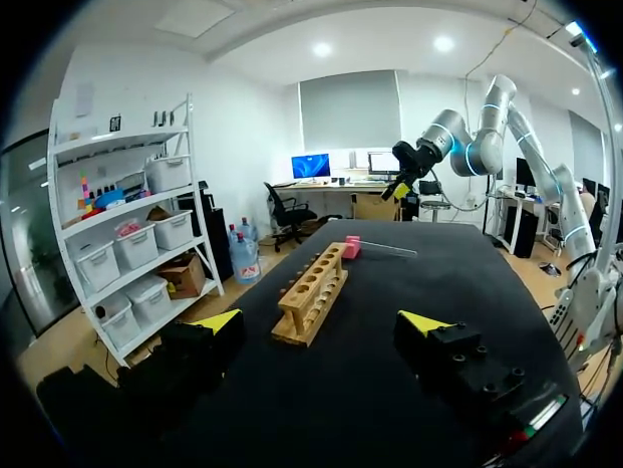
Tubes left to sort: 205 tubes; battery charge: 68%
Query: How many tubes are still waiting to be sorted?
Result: 205 tubes
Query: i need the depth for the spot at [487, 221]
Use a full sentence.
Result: The spot at [487, 221] appears at a camera distance of 7.5 feet.
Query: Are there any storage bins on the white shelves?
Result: Yes, there are.
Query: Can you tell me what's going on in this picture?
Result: A robot's gripper faces a dark table holding a wooden stand and a pink block with a clear rod, in a white room with shelves, desks and another robot arm.
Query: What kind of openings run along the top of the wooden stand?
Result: It has a row of round holes along its top.
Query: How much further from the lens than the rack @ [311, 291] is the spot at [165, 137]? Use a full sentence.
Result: With the rack @ [311, 291] set to zero depth, the spot at [165, 137] sits at 3.1 feet.
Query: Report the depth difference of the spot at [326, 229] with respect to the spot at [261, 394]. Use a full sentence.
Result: How much farther the spot at [326, 229] is than the spot at [261, 394] from the camera: 2.2 feet.
